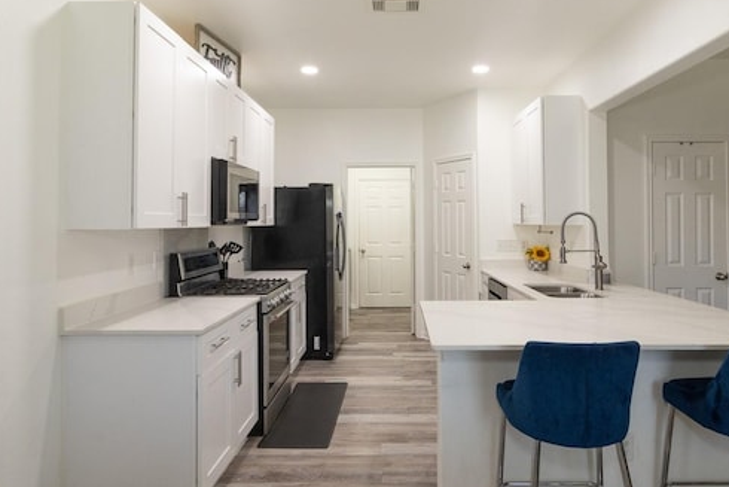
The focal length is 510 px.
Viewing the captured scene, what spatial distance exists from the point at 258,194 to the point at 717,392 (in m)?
3.33

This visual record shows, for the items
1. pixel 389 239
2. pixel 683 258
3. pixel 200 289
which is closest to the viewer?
pixel 200 289

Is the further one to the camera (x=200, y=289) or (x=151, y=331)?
(x=200, y=289)

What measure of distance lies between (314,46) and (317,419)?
111 inches

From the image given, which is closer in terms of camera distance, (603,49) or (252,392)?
(252,392)

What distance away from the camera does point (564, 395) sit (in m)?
1.73

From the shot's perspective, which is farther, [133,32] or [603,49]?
[603,49]

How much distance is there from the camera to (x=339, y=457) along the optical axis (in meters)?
2.92

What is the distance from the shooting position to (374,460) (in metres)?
2.87

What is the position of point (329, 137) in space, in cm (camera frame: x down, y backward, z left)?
(-124, -613, 41)

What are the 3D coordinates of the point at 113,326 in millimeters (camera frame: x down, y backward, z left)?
(382, -2332, 1144)

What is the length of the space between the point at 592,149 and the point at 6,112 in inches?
147

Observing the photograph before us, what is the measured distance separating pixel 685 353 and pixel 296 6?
2943mm

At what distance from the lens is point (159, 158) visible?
99.5 inches

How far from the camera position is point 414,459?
289cm

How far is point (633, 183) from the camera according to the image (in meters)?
4.29

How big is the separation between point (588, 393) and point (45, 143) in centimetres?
237

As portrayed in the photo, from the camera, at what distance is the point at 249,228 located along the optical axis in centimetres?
517

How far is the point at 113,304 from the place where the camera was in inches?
105

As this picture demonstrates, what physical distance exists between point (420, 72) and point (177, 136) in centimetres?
269

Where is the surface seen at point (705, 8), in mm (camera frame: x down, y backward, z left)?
(-1142, -2545, -1665)

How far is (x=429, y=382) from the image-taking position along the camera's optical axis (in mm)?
4359

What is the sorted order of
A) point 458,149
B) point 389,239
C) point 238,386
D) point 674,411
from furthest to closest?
1. point 389,239
2. point 458,149
3. point 238,386
4. point 674,411
